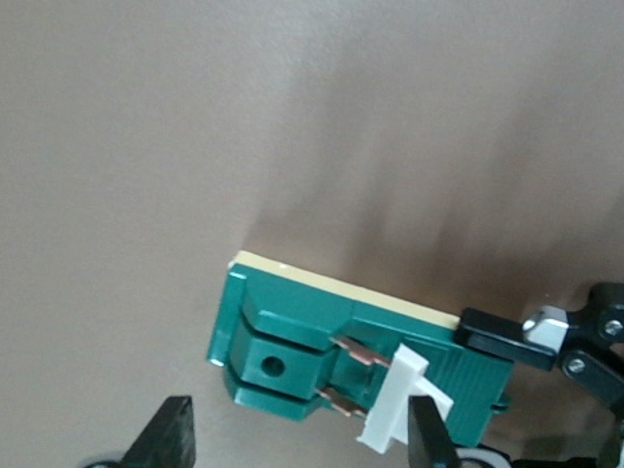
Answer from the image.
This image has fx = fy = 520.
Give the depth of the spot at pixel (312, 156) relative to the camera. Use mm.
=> 213 millimeters
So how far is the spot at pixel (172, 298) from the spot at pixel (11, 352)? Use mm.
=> 89 millimeters
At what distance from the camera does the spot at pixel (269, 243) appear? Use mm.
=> 225 millimeters
